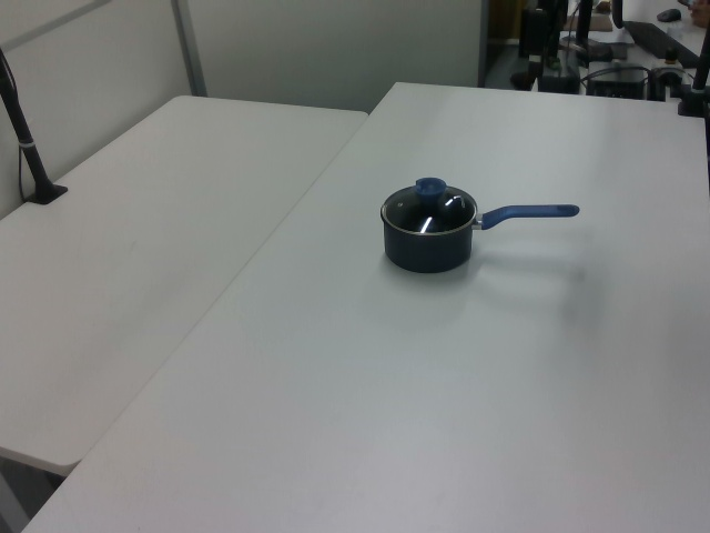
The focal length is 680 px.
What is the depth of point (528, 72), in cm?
102.2
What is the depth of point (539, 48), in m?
0.969
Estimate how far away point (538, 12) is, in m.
0.950
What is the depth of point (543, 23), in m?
0.952
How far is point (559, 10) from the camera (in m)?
0.982
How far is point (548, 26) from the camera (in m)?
0.989
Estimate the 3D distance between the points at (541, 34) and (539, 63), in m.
0.053
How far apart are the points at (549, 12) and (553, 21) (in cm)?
2.0
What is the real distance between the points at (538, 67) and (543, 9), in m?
0.080
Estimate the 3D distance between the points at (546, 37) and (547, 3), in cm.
4.6
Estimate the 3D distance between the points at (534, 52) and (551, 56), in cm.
12.5
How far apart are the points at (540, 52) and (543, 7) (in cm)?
6.5
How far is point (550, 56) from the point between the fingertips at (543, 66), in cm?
4.3
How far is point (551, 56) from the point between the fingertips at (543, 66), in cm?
4.3
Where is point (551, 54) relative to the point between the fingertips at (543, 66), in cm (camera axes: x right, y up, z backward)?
2.2, 2.6, -2.7
